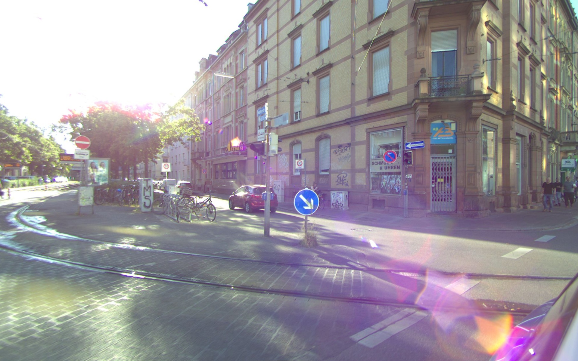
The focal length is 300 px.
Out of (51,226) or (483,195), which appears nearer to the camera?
(51,226)

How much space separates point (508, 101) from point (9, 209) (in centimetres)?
2528

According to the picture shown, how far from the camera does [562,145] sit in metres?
22.8

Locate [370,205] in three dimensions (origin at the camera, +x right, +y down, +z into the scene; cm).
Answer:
(436, 138, 1531)

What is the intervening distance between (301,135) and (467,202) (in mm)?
11227

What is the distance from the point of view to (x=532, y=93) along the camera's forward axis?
661 inches

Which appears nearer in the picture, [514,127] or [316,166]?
[514,127]

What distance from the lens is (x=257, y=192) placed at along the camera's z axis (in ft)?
50.9

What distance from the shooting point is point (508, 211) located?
14033 mm

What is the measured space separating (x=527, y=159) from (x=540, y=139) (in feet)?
9.02

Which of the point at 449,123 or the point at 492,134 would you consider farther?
the point at 492,134

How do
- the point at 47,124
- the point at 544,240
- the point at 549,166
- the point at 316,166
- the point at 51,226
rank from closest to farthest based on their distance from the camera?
1. the point at 544,240
2. the point at 51,226
3. the point at 316,166
4. the point at 549,166
5. the point at 47,124

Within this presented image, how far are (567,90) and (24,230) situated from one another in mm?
35381

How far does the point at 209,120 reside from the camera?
1573 inches

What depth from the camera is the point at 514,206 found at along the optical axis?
14.4m

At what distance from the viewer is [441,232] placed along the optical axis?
9.22 metres

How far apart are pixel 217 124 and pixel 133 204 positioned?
18.9 m

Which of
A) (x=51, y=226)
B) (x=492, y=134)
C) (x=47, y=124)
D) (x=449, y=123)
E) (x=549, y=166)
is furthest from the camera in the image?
(x=47, y=124)

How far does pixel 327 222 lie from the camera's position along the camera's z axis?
11936 mm

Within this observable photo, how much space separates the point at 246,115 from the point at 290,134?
8.64 meters

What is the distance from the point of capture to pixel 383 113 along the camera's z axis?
1464 cm

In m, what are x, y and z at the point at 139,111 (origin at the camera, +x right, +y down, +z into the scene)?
(-13.41, -5.84, 27.50)

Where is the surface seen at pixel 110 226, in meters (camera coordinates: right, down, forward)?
(-5.82, 1.58, 9.98)
